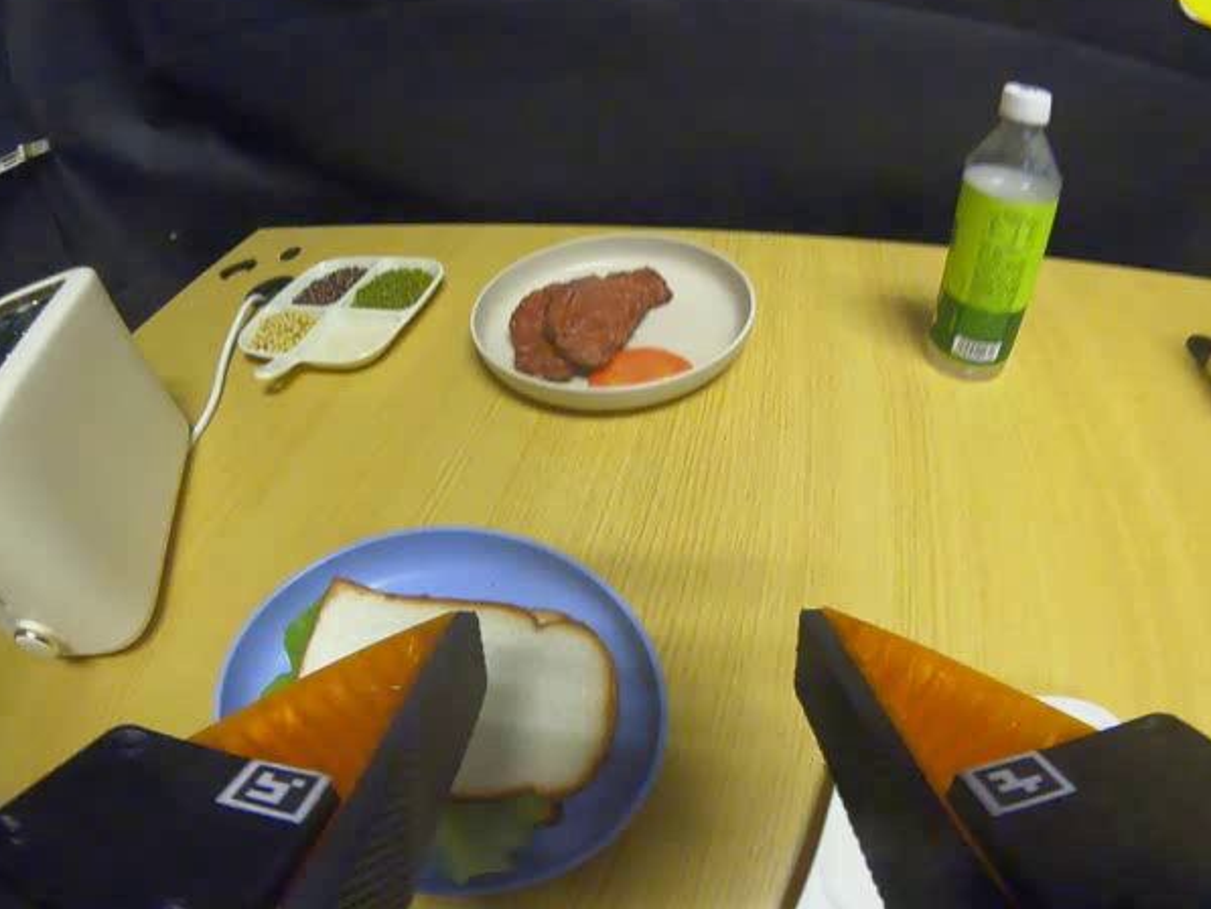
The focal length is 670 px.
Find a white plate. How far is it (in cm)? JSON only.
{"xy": [698, 325], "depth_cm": 49.3}
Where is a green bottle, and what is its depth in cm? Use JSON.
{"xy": [1013, 183], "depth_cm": 33.4}
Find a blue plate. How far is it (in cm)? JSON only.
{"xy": [418, 563], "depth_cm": 31.6}
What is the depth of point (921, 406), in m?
0.413
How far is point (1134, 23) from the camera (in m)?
0.420
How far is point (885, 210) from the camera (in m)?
0.622
